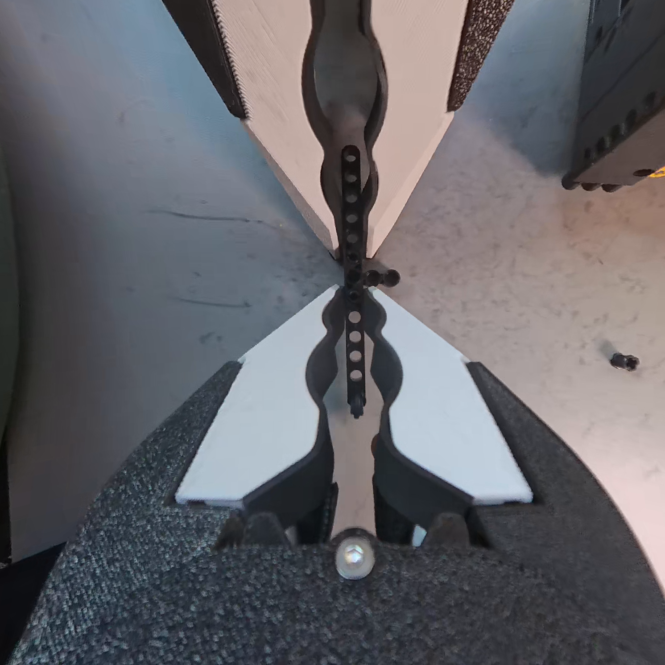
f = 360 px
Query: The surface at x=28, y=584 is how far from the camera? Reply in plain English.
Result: The depth is 16.0 centimeters.
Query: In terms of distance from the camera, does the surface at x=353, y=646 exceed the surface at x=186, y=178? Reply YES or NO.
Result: NO
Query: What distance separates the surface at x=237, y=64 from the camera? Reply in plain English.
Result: It's roughly 9.7 centimeters from the lens.
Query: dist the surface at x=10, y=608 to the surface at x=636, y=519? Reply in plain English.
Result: Somewhere around 27.3 centimeters.
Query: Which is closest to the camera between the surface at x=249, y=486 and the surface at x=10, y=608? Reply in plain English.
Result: I'd say the surface at x=249, y=486.
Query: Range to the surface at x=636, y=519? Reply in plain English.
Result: Its depth is about 16.1 centimeters.
